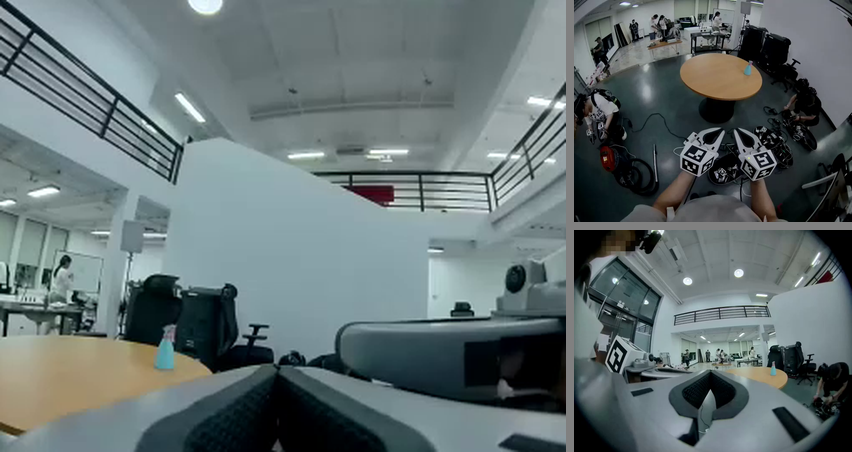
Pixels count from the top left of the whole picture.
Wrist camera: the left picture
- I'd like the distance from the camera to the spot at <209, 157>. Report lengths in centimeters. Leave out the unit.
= 424.1
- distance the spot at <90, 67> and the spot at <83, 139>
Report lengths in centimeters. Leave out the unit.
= 110.8
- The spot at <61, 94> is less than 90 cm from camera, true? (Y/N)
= N
